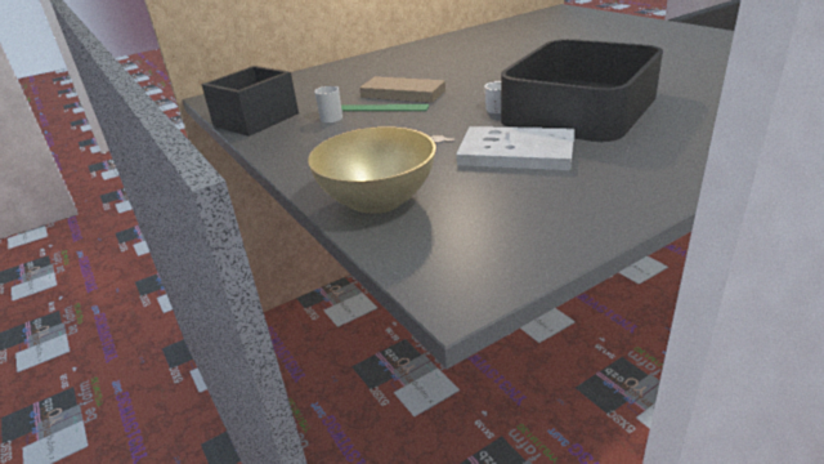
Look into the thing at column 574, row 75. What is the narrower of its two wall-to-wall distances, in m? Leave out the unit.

0.205

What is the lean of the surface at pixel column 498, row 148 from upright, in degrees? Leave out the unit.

88

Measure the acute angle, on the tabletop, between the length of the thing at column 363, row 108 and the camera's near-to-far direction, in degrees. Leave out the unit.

75

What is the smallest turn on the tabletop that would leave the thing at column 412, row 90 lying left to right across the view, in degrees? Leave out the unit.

23

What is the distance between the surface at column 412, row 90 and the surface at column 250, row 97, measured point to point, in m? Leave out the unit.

0.316

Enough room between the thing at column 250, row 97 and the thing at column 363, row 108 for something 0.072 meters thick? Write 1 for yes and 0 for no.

0

